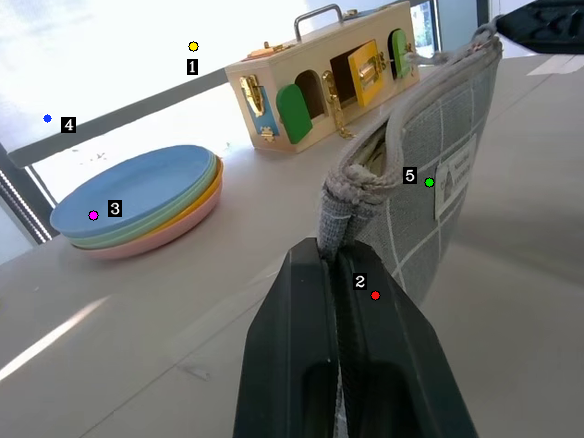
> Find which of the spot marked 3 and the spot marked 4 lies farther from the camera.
Looks like the spot marked 4.
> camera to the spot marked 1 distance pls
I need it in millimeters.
763 mm or so.
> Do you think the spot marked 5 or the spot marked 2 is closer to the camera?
Closer: the spot marked 2
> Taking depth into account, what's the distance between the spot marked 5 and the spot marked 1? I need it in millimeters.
Straight line: 758 mm.
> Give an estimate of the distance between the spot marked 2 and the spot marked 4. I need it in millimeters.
Close to 774 mm.
